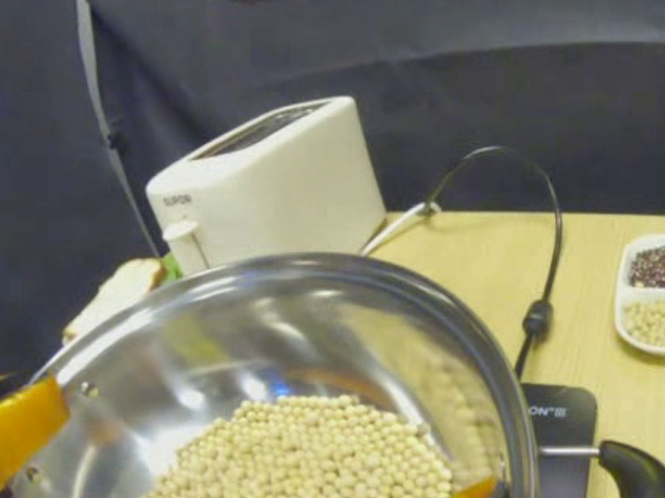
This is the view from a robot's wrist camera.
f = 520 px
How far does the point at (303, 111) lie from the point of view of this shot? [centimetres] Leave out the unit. 50.8
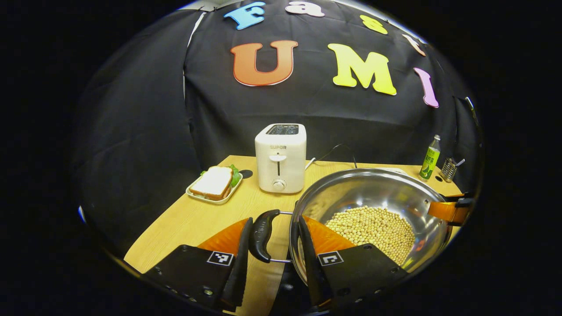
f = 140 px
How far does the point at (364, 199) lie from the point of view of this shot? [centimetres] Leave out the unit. 21.9
